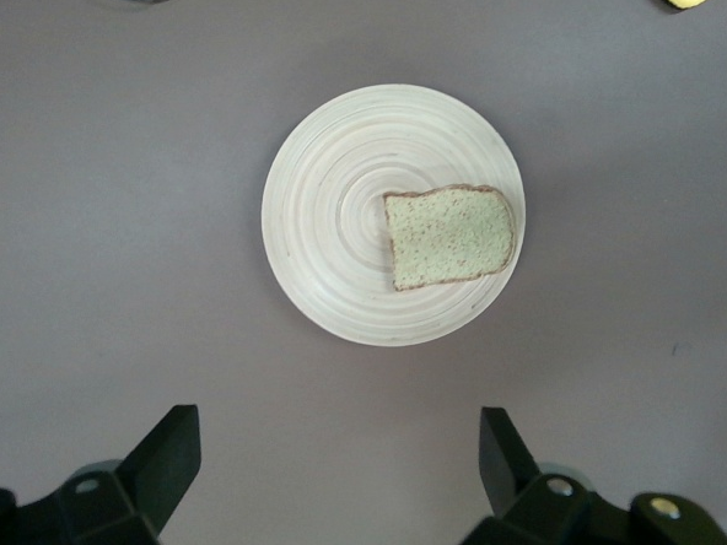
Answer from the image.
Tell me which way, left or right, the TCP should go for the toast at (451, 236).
Right.
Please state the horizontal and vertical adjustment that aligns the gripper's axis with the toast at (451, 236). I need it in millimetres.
Right: 104 millimetres / up: 50 millimetres.
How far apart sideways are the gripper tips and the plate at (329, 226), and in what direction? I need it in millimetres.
Left: 39 millimetres.
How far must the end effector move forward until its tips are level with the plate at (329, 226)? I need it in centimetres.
41.6 centimetres.
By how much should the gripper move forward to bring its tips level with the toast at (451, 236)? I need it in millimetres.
397 millimetres.
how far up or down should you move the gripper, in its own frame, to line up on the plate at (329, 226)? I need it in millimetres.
Up: 61 millimetres.
